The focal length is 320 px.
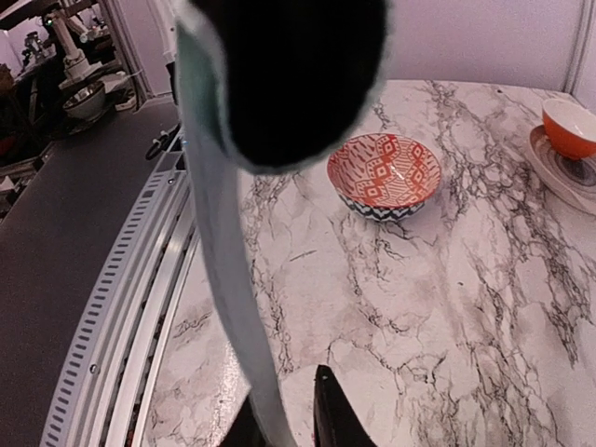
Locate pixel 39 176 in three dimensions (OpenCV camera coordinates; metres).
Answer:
(-0.554, -0.100, 0.556)

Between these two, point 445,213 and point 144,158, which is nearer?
point 445,213

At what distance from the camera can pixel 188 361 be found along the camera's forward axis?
0.860 ft

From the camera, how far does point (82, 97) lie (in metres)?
0.618

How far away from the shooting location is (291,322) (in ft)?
0.906

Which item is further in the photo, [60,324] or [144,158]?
[144,158]

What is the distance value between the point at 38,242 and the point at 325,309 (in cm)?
46.0

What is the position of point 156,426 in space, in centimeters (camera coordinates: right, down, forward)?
(-11.5, 17.6, 22.1)

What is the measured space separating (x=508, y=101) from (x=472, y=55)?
5.31 inches

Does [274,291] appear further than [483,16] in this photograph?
No

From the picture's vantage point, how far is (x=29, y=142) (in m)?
2.223

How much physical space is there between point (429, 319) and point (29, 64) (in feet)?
13.151

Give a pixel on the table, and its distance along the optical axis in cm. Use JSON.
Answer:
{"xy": [419, 307], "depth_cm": 26.5}

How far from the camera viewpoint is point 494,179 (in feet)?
1.165

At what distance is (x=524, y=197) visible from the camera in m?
0.327

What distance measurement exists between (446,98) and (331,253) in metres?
0.391

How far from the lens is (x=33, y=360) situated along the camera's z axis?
272 mm

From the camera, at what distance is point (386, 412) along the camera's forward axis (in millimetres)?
211
